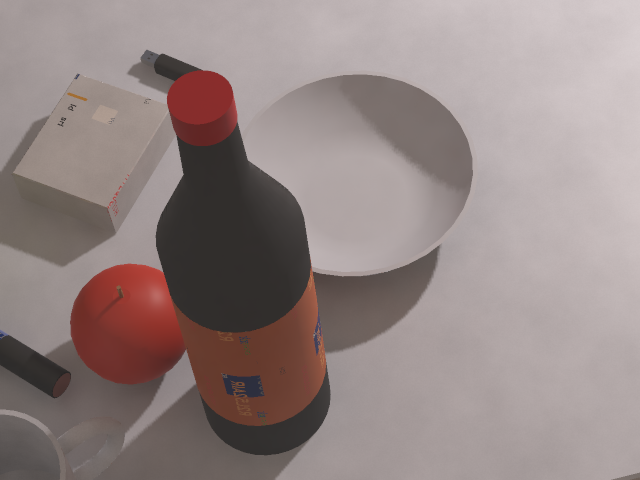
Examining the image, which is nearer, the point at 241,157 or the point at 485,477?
the point at 241,157

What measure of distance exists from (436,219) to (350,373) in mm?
113

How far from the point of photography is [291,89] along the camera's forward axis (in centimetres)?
110.2

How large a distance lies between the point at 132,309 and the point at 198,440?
0.295ft

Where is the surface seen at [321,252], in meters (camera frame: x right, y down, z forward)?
(0.001, 0.008, 1.069)

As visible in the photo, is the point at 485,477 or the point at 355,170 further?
the point at 355,170

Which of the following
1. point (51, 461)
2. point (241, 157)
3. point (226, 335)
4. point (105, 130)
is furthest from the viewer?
point (105, 130)

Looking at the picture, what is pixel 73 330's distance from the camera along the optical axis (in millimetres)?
1008

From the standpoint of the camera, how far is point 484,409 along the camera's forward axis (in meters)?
1.013

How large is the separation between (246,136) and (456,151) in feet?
0.434

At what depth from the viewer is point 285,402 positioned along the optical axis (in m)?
0.958

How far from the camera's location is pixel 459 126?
1.078 metres

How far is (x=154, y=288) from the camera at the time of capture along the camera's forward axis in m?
1.001

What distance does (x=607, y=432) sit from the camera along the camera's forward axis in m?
1.000

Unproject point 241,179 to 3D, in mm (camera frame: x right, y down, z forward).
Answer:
(-37, -29, 813)

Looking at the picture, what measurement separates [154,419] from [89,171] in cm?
16.9

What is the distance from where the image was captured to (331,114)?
1113 mm
